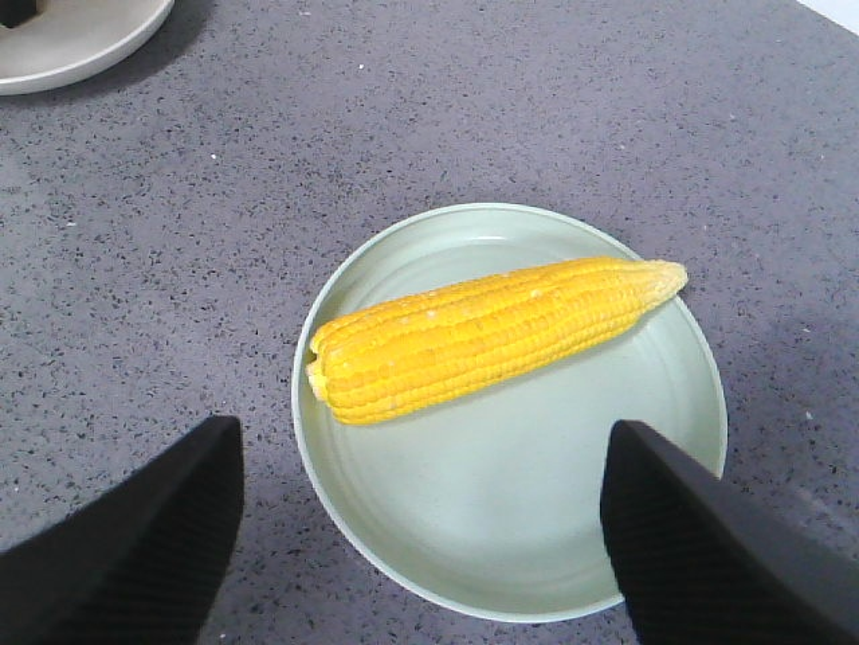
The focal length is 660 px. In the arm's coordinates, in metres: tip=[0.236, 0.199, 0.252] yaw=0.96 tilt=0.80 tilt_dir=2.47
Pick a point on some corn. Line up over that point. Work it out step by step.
Corn: at (397, 356)
Where the gripper would land: (390, 540)
Error right in the image ≈ -0.001 m
Error up in the image ≈ 0.069 m
Image right, in the arm's axes = (cos(yaw), sin(yaw)) = (cos(0.96), sin(0.96)) = (0.574, 0.819)
Image up, in the arm's axes = (-sin(yaw), cos(yaw)) = (-0.819, 0.574)
Move = error right × image right + error up × image up = -0.001 × (0.574, 0.819) + 0.069 × (-0.819, 0.574) = (-0.057, 0.039) m
Target = tip + move = (0.236, 0.199) + (-0.057, 0.039) = (0.179, 0.238) m
Length of the move = √((-0.057)² + 0.039²) = 0.069 m
Lined up to begin with (within 0.02 m)? 0.069 ≥ 0.02, so no
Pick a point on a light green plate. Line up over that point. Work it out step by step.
Light green plate: at (466, 496)
Where the gripper would land: (390, 540)
Error right in the image ≈ 0.032 m
Error up in the image ≈ 0.019 m
Image right, in the arm's axes = (cos(yaw), sin(yaw)) = (cos(0.96), sin(0.96)) = (0.574, 0.819)
Image up, in the arm's axes = (-sin(yaw), cos(yaw)) = (-0.819, 0.574)
Move = error right × image right + error up × image up = 0.032 × (0.574, 0.819) + 0.019 × (-0.819, 0.574) = (0.003, 0.037) m
Target = tip + move = (0.236, 0.199) + (0.003, 0.037) = (0.239, 0.236) m
Length of the move = √(0.003² + 0.037²) = 0.037 m
Lined up to begin with (within 0.02 m)? 0.037 ≥ 0.02, so no
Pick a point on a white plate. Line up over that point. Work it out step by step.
White plate: at (75, 39)
Where the gripper would land: (390, 540)
Error right in the image ≈ -0.191 m
Error up in the image ≈ 0.275 m
Image right, in the arm's axes = (cos(yaw), sin(yaw)) = (cos(0.96), sin(0.96)) = (0.574, 0.819)
Image up, in the arm's axes = (-sin(yaw), cos(yaw)) = (-0.819, 0.574)
Move = error right × image right + error up × image up = -0.191 × (0.574, 0.819) + 0.275 × (-0.819, 0.574) = (-0.335, 0.001) m
Target = tip + move = (0.236, 0.199) + (-0.335, 0.001) = (-0.099, 0.200) m
Length of the move = √((-0.335)² + 0.001²) = 0.335 m
Lined up to begin with (within 0.02 m)? 0.335 ≥ 0.02, so no
